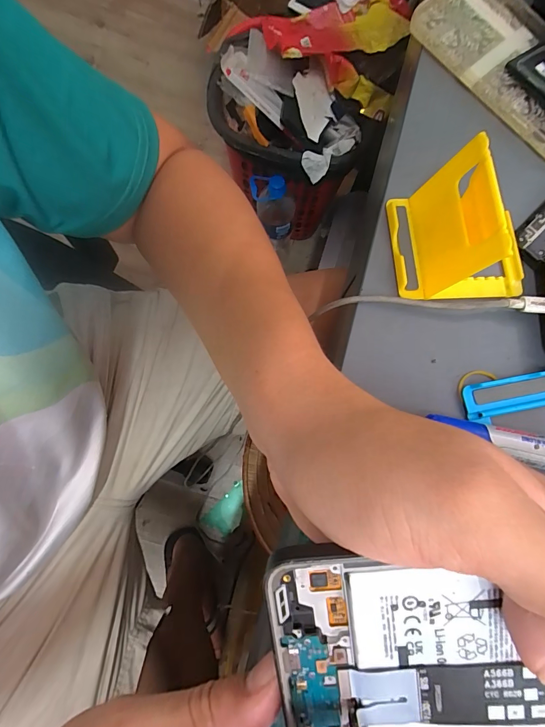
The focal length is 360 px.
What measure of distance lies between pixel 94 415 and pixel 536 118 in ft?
1.394

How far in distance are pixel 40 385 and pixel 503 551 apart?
28.0 cm

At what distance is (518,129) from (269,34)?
0.672m

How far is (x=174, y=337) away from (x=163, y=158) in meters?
0.200

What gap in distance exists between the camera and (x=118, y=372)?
417mm

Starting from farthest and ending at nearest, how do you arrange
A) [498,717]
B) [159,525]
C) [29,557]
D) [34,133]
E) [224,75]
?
1. [159,525]
2. [224,75]
3. [29,557]
4. [34,133]
5. [498,717]

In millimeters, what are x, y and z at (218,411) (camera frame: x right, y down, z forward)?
(-63, 57, 449)

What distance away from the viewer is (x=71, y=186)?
0.723 feet

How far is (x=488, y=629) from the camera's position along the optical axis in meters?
0.114

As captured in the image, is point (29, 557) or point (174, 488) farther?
point (174, 488)

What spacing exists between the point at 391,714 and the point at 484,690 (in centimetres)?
3.2

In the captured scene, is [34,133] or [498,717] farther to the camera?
[34,133]

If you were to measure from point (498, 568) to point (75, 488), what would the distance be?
36.7cm

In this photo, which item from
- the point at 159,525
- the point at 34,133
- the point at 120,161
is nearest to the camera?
the point at 34,133

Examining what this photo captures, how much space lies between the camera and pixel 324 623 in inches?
4.91

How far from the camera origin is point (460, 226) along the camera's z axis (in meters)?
0.193

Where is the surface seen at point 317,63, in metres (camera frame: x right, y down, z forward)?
(0.081, -0.525, 0.610)

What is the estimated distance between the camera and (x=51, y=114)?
7.70 inches

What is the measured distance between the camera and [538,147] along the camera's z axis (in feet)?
0.805

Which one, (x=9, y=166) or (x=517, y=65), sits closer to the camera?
(x=9, y=166)

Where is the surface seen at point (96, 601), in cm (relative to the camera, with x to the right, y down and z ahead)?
(-18.4, 24.9, 40.5)

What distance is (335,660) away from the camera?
124 millimetres

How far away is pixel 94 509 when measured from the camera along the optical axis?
15.67 inches
